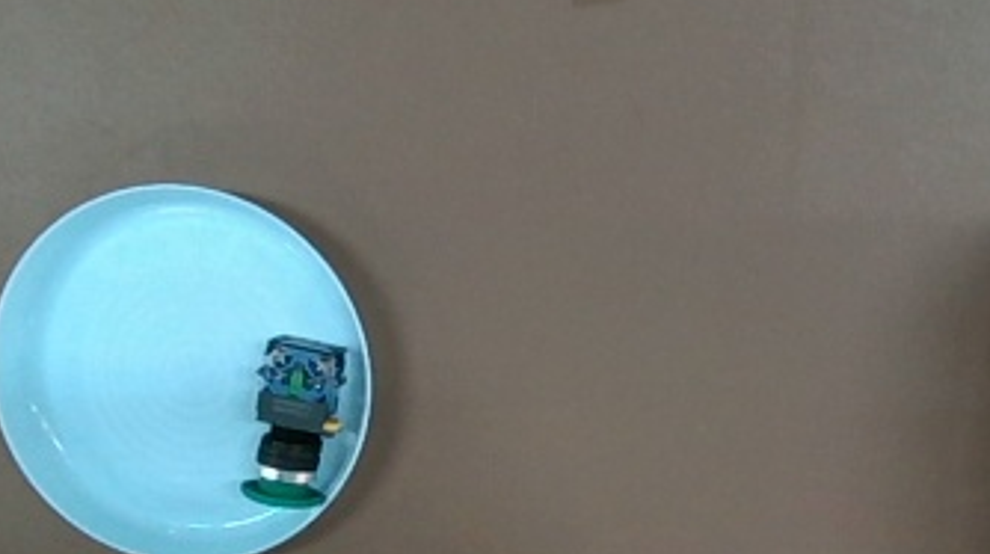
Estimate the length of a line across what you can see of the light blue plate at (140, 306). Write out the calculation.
True size: about 18.2 cm
Edges: (51, 504), (311, 244)
Apparent size = sqrt((311 - 51)^2 + (504 - 244)^2) = 368 px
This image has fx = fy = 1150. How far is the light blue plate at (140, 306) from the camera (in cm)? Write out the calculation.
Distance = focal length * true size / apparent size = 1150 * 18.2 / 368 = 56.9 cm
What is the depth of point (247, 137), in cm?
54.4
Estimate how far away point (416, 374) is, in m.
0.562
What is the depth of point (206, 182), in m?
0.548
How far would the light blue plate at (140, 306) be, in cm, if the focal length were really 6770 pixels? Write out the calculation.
Distance = focal length * true size / apparent size = 6770 * 18.2 / 368 = 334.8 cm
